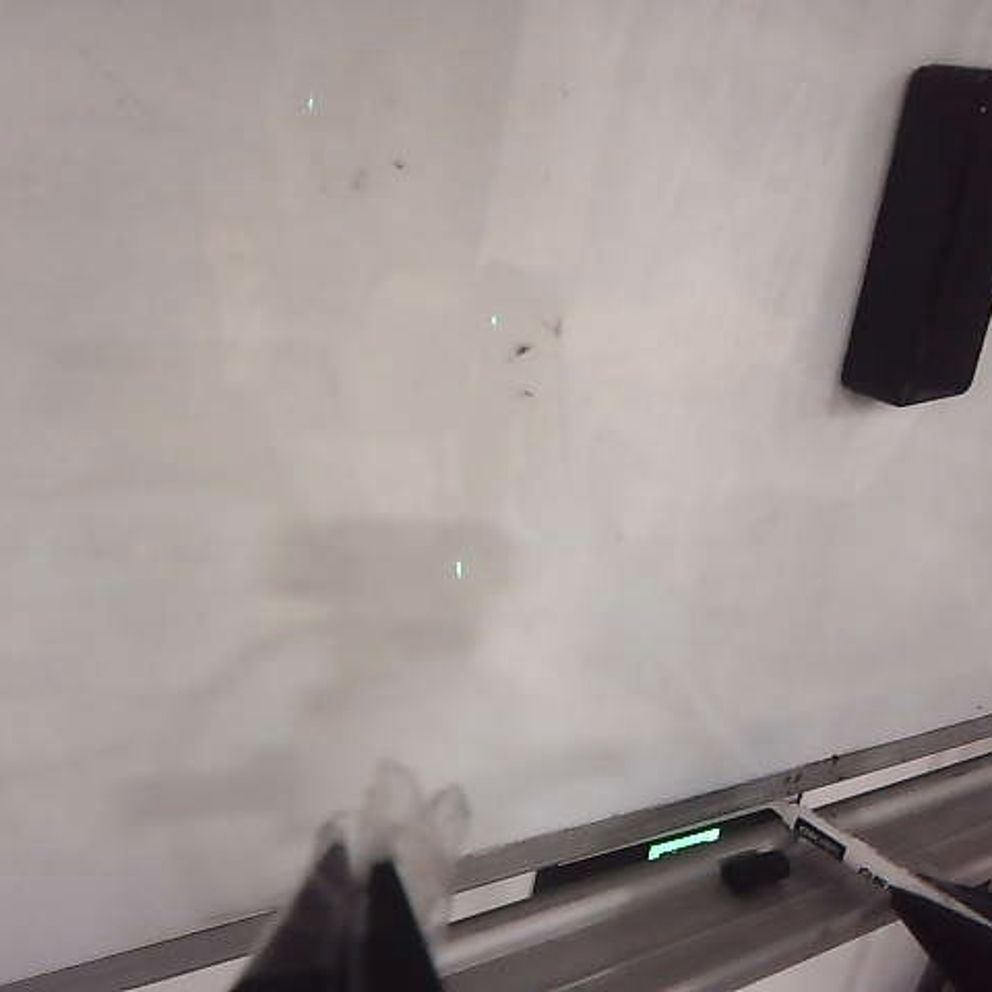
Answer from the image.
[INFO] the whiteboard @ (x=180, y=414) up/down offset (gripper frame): Up by 0.077 m
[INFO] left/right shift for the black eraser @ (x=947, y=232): Right by 0.197 m
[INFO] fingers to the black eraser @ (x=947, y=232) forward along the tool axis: 0.207 m
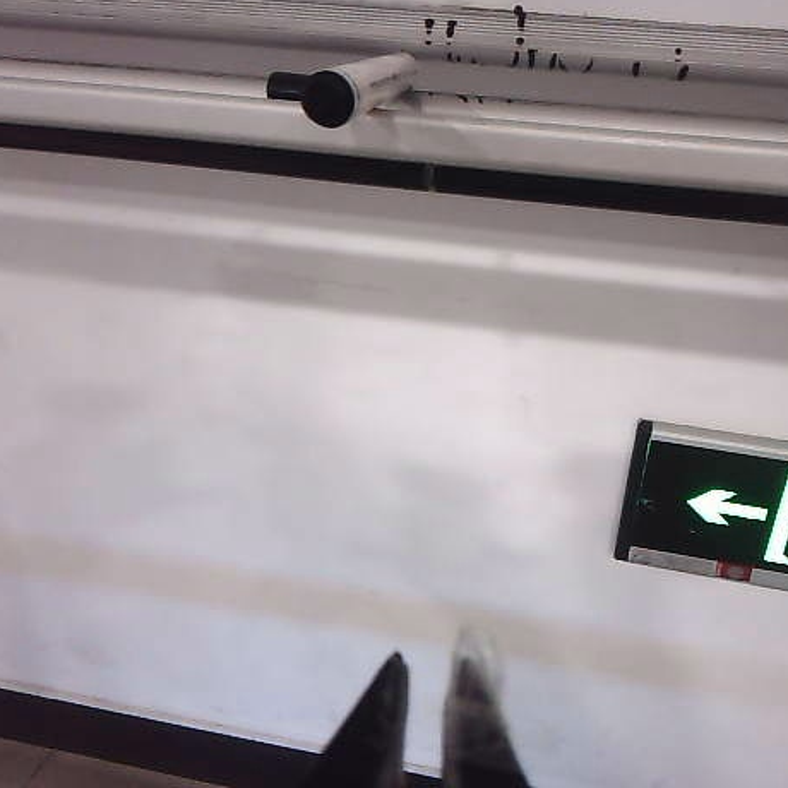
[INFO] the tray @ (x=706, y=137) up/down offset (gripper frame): Up by 0.049 m
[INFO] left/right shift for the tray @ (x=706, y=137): Right by 0.084 m
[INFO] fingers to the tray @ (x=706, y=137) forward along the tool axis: 0.197 m
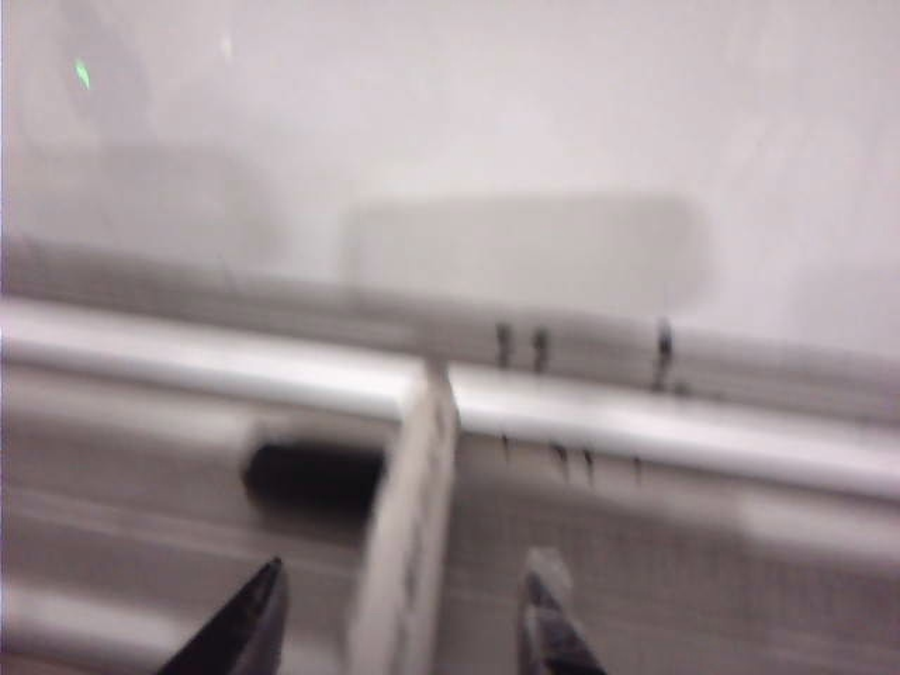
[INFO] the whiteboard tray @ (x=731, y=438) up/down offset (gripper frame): Up by 0.001 m
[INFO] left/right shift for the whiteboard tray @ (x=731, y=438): Right by 0.075 m
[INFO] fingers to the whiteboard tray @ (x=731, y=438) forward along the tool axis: 0.047 m
